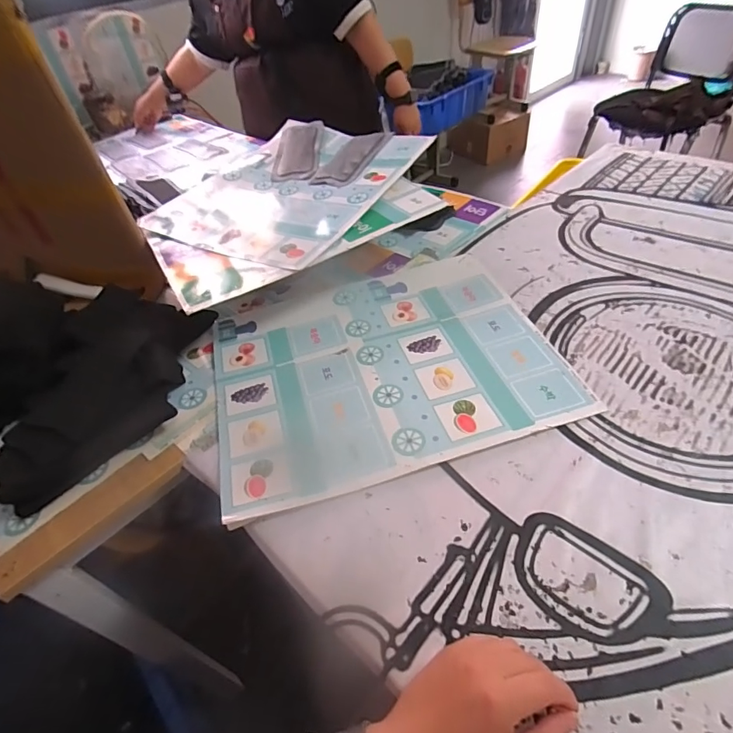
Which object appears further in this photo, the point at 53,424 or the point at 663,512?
the point at 53,424

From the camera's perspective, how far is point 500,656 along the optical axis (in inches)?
13.33

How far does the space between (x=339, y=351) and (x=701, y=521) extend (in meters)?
0.475

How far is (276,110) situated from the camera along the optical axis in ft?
4.338

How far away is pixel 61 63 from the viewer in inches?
59.52

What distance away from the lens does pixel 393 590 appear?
424 millimetres

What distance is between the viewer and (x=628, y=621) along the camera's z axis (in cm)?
38.6

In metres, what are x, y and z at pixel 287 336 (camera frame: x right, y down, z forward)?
(-0.126, -0.048, 0.704)

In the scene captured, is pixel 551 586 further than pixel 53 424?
No

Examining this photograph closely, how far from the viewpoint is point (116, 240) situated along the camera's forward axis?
745 millimetres

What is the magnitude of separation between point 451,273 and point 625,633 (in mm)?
564

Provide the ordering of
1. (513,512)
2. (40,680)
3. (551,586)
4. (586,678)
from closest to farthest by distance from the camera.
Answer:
(586,678) < (551,586) < (513,512) < (40,680)

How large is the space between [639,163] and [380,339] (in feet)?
2.783

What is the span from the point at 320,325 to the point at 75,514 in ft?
1.345

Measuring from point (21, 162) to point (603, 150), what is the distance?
1.254m

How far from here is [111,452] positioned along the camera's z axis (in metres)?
0.565

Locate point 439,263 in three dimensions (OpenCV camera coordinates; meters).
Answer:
(0.133, -0.187, 0.806)

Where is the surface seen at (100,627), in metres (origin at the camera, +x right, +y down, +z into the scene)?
(-0.371, 0.365, 0.620)

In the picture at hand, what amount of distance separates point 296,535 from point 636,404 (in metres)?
0.440

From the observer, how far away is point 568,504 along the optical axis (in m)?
0.471

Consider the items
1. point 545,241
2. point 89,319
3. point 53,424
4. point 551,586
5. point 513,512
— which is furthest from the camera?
point 545,241

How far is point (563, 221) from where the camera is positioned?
880mm

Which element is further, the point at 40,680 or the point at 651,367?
the point at 40,680
